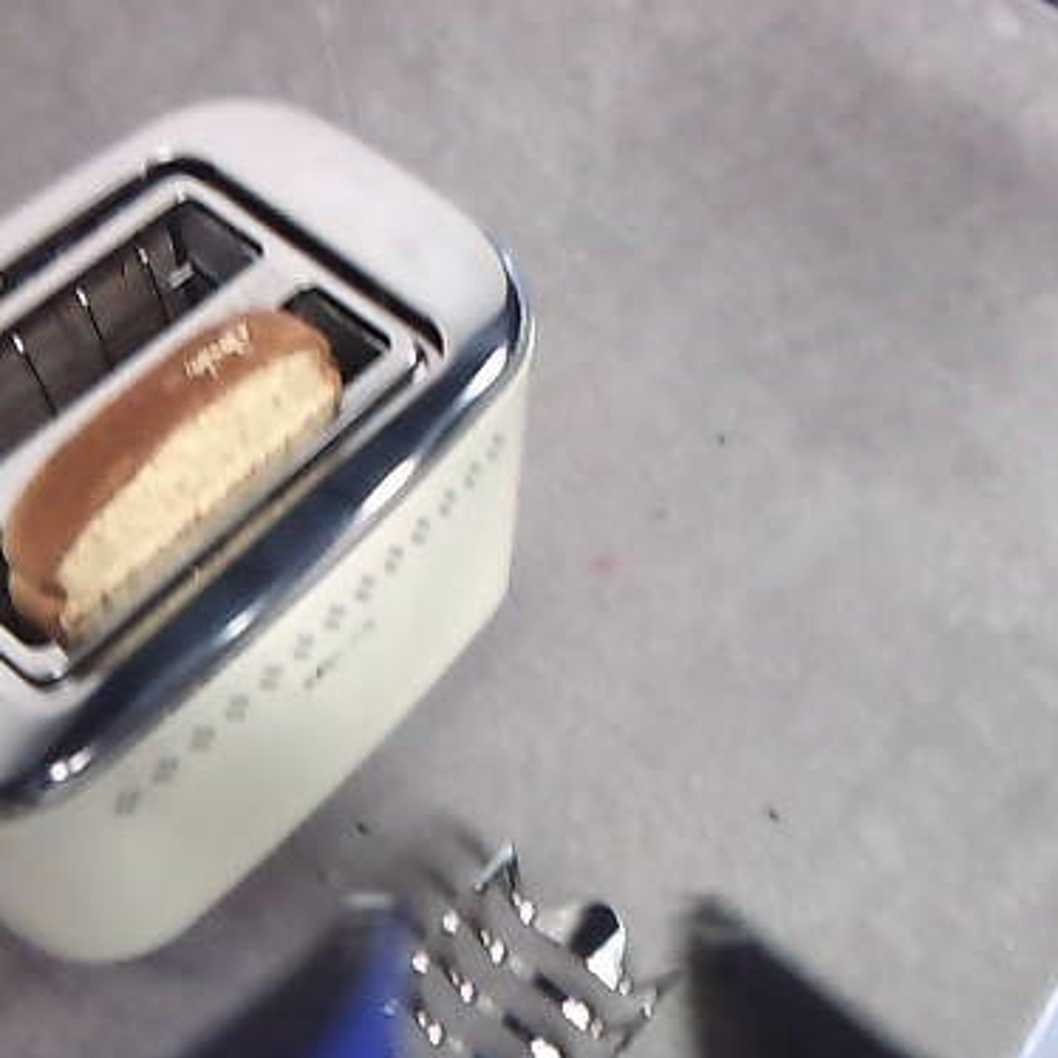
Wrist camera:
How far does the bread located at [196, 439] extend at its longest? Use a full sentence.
In the real world, the longest dimension of the bread located at [196, 439] is about 0.11 meters.

